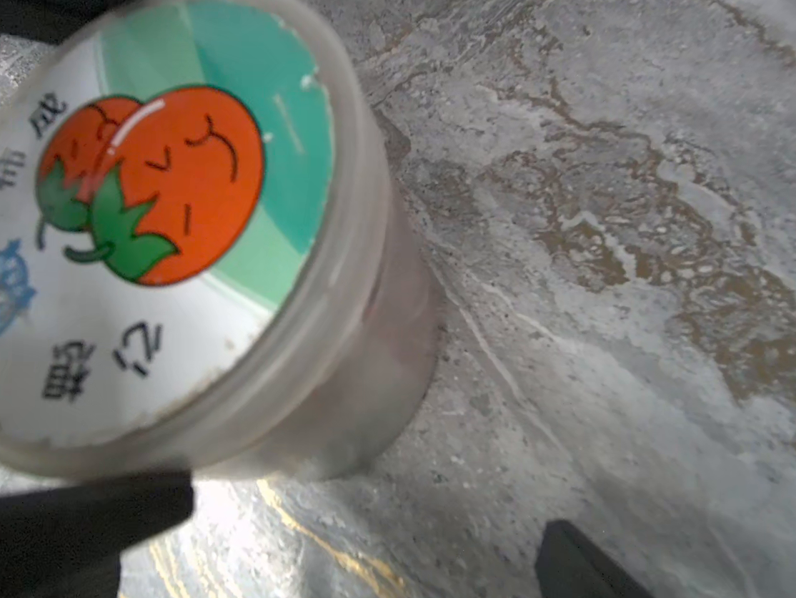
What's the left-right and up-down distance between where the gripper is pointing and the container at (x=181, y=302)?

left by 2.3 centimetres and up by 5.3 centimetres

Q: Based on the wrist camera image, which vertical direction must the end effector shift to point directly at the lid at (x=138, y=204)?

up

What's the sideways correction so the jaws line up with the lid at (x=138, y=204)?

left by 3.2 centimetres

